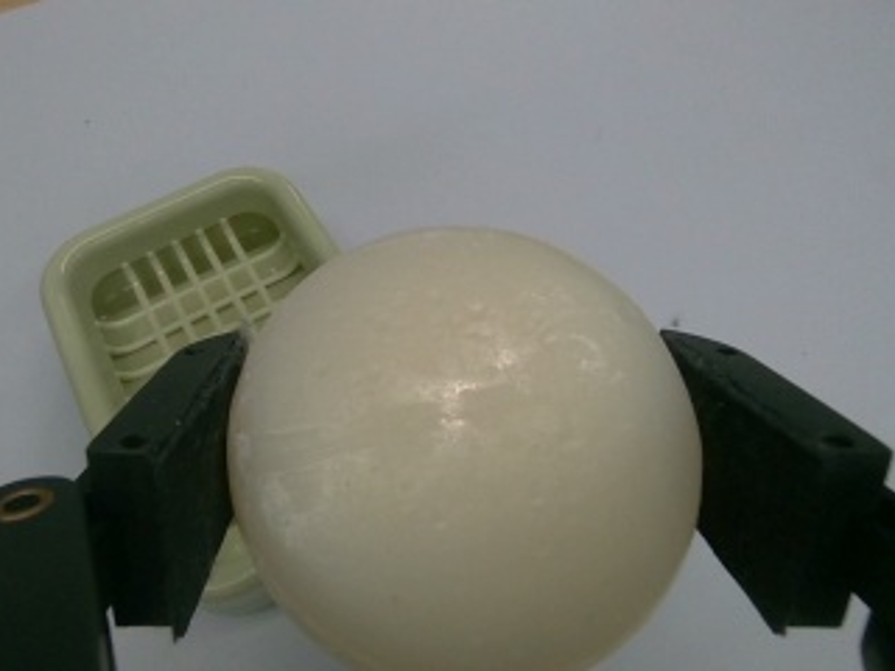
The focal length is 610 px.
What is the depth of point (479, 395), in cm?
7.2
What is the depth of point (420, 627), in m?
0.067
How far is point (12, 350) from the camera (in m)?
0.207
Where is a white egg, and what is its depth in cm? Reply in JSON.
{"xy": [465, 434], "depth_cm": 7.1}
